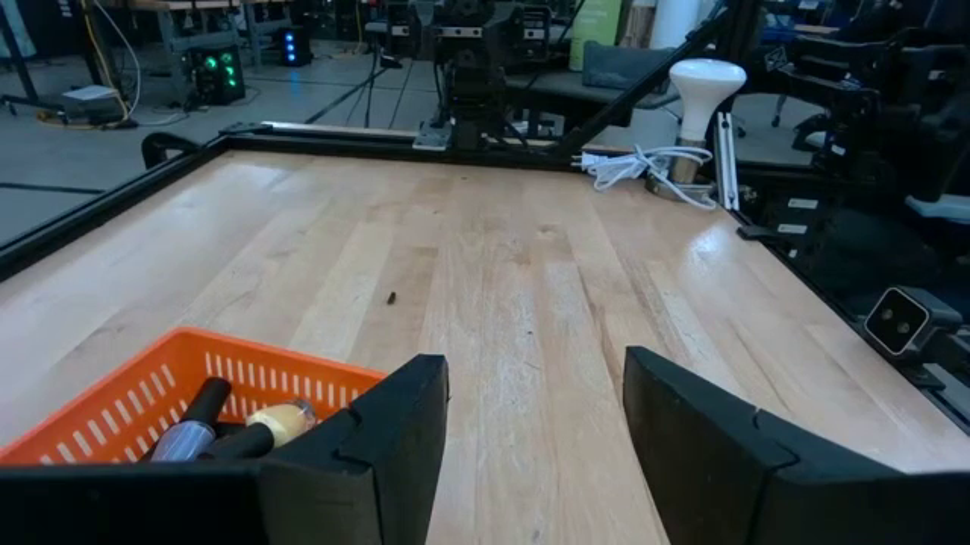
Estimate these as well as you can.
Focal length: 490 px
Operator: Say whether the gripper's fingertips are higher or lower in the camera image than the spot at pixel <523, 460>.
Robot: higher
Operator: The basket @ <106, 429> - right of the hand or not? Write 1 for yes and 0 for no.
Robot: 0
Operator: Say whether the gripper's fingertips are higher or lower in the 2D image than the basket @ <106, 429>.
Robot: higher
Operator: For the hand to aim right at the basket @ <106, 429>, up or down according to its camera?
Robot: down
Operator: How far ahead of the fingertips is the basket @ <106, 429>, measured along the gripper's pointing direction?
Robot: 9.9 cm
